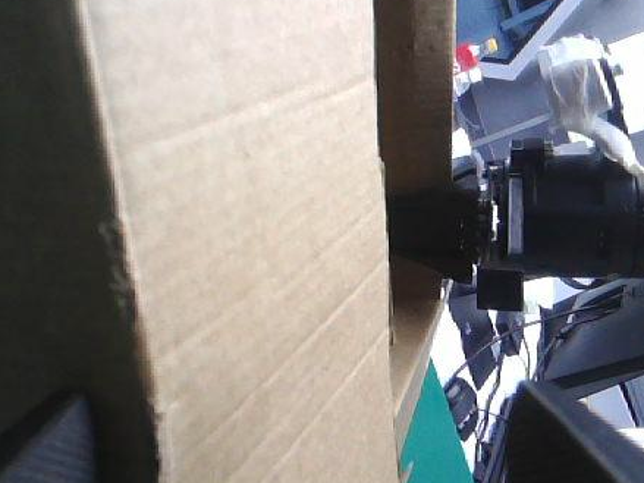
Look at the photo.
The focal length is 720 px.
Could you estimate how far pixel (0, 30) is from the camera?

~4.1 inches

Could you estimate how far pixel (451, 24) is from the camera?

~14.9 inches

Could you estimate how far pixel (426, 210) is from the camera?

~15.3 inches

Could you estimate how far pixel (166, 260) is from the camera?

~4.5 inches

Could you estimate how far pixel (206, 85) is from the camera?

~4.8 inches

Could you estimate how far pixel (276, 240) is from the camera?

~5.8 inches

